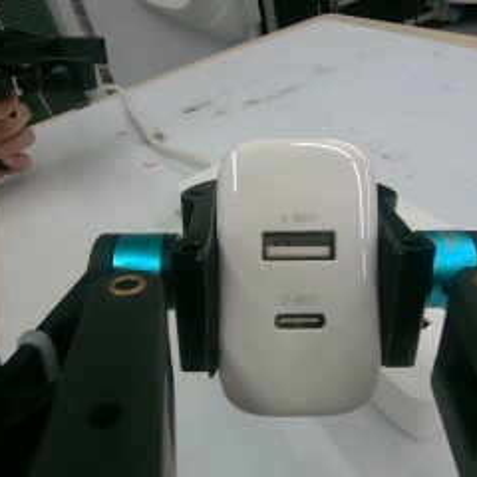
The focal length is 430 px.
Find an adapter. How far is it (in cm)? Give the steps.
Position in the image: (295, 213)
Edges: (296, 139), (300, 413)
Size in the image = √((300 − 296)² + (413 − 139)²) = 274 px
Real size ≈ 5.9 cm
Distance = focal length × real size ÷ size in the image = 430 × 5.9 ÷ 274 = 9.3 cm
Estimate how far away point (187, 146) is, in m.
0.413
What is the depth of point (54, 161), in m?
0.451
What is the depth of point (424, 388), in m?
0.156
